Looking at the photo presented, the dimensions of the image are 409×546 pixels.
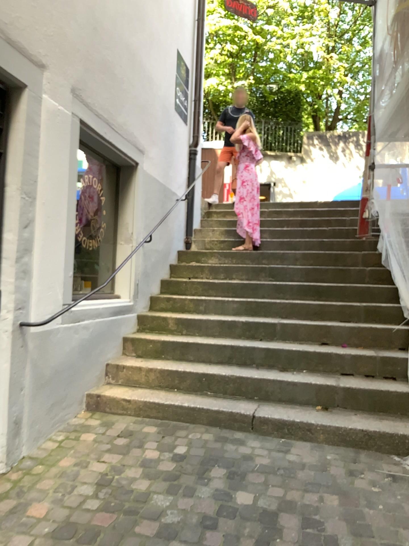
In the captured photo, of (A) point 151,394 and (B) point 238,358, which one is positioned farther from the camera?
(B) point 238,358

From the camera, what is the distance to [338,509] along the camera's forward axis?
2.17 m

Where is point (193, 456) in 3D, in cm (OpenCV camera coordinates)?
(-7, 107, 266)

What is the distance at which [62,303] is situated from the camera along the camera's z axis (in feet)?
9.92

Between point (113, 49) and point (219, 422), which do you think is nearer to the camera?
point (219, 422)

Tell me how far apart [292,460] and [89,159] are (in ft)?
9.24

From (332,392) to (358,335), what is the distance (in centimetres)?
68

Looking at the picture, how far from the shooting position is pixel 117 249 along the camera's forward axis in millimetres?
4316

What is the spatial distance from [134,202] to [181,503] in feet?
9.42

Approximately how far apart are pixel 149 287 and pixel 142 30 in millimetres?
2445

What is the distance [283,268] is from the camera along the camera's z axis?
4.94 m

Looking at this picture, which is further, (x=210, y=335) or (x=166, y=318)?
(x=166, y=318)

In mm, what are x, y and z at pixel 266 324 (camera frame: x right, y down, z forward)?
(533, 461, 4020)

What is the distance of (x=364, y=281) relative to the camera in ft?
14.7

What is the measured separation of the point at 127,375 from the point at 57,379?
73cm

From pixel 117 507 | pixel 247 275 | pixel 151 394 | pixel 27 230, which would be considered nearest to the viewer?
pixel 117 507

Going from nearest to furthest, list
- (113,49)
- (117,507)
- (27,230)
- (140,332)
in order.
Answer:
(117,507) < (27,230) < (113,49) < (140,332)

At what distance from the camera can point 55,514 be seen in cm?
215

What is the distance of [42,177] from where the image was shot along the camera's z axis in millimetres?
2719

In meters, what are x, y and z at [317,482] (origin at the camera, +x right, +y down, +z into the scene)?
(0.59, 1.10, 2.41)

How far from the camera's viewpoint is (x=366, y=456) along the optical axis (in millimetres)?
2686

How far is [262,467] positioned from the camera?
8.38ft

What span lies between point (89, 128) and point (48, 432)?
2109mm
